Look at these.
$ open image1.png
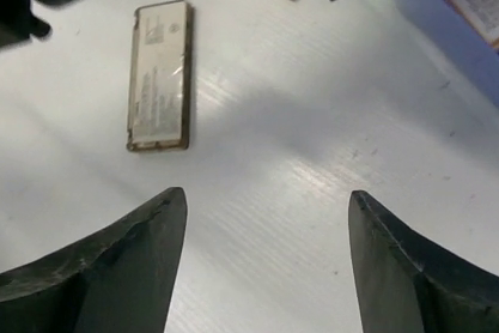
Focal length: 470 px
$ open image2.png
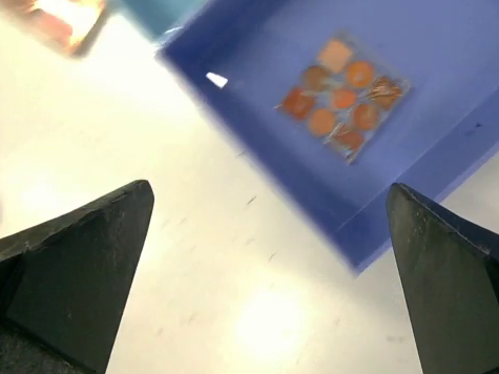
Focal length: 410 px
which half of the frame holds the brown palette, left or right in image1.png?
left
